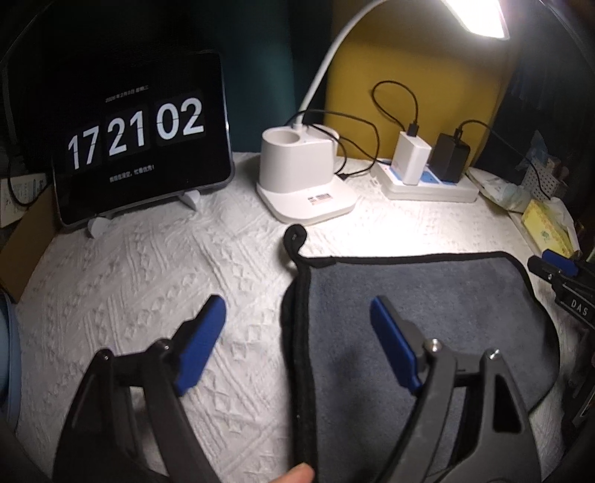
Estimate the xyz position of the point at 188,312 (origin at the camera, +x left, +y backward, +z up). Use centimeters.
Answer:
(8.4, -15.8, -5.6)

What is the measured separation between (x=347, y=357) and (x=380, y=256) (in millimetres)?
106

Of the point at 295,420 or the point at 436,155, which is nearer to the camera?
the point at 295,420

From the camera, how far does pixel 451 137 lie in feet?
0.83

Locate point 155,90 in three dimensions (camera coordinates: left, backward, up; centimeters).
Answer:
(16.9, -19.1, 18.0)

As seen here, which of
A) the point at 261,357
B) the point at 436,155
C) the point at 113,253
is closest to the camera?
the point at 261,357

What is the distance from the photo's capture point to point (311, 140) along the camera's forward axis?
230mm

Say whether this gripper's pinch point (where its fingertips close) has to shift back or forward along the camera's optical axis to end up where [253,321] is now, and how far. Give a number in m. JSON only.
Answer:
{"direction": "forward", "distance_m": 0.029}

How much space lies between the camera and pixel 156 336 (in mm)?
140

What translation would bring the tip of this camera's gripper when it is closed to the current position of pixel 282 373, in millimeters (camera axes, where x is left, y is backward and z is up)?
(9, -4, -54)

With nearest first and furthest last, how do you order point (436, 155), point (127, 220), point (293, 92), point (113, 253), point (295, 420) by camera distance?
point (295, 420) → point (113, 253) → point (127, 220) → point (293, 92) → point (436, 155)

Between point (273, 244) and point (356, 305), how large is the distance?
9.3 centimetres

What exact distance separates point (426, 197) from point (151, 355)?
343 millimetres

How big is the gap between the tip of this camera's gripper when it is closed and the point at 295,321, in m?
0.03

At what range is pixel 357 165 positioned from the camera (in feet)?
1.07

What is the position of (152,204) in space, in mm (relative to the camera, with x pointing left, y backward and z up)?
(180, -242, 45)

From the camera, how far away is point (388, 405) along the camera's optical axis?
0.11 meters

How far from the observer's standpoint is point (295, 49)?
218 millimetres

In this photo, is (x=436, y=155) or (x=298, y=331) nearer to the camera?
(x=298, y=331)

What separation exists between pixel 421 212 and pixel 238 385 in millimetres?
285

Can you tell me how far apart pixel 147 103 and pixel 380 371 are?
35.1 cm

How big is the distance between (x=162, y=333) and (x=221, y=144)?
212 millimetres

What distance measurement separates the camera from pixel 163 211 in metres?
0.23

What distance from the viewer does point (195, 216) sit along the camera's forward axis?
0.23 meters

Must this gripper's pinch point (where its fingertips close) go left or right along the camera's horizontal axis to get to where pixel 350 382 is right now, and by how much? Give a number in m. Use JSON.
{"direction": "right", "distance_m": 0.034}

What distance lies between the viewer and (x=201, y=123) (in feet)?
0.75

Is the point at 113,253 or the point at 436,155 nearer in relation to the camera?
the point at 113,253
